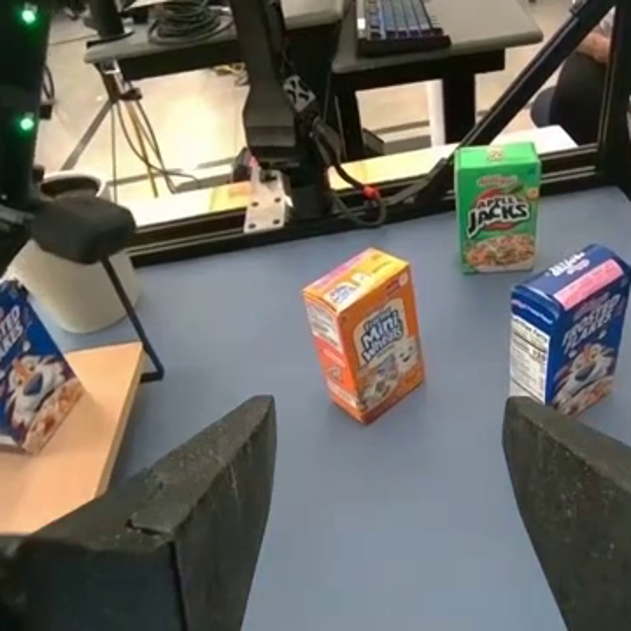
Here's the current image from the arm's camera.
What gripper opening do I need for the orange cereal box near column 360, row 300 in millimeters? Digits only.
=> 81
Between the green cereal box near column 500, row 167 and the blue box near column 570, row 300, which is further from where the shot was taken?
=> green cereal box
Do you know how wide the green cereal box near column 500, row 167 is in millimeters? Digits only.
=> 73
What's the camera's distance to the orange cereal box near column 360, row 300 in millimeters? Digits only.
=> 396
